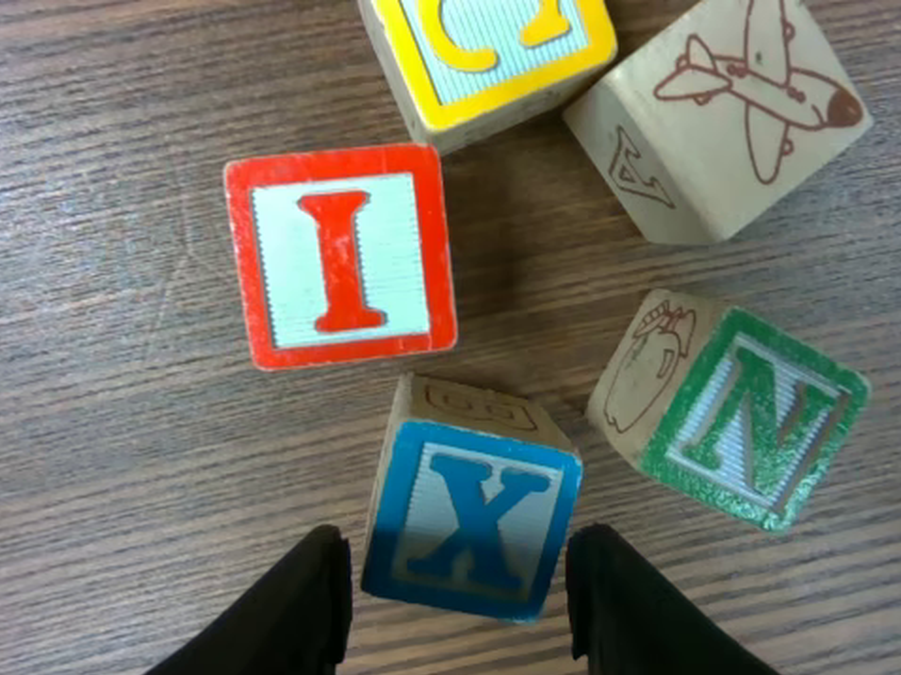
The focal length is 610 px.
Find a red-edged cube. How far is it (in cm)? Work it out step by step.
Pixel: (336, 210)
Edge pixels: (330, 152), (353, 360)
Size in pixels = sqrt((353 - 330)^2 + (360 - 152)^2) = 209 px
Actual size ≈ 2.9 cm
Depth = focal length * actual size / size in pixels = 610 * 2.9 / 209 = 8.5 cm
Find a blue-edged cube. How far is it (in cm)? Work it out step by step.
Pixel: (477, 481)
Edge pixels: (377, 482), (568, 521)
Size in pixels = sqrt((568 - 377)^2 + (521 - 482)^2) = 195 px
Actual size ≈ 3.0 cm
Depth = focal length * actual size / size in pixels = 610 * 3.0 / 195 = 9.4 cm
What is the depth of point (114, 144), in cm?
10.9
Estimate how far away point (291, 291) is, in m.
0.087
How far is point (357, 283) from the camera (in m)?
0.087
